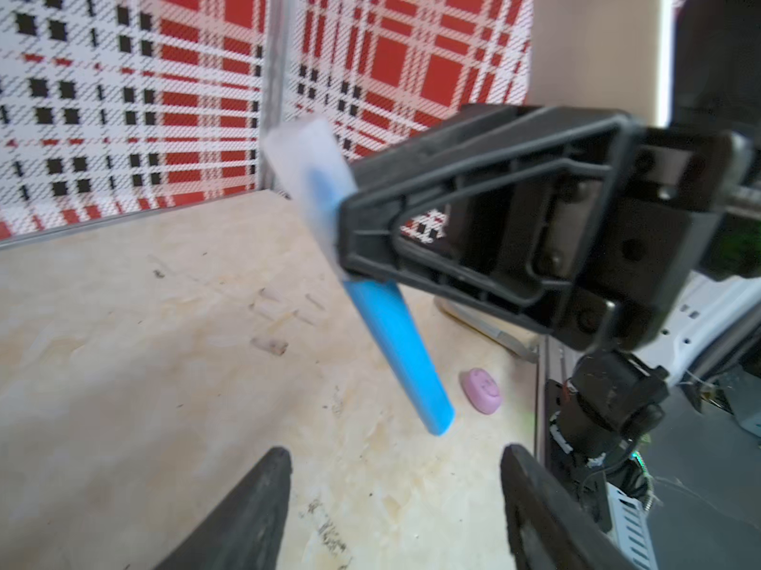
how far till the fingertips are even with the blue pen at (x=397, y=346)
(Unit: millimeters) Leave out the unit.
24

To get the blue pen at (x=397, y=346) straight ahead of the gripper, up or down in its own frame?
up

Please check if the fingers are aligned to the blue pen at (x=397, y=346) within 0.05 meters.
Yes.

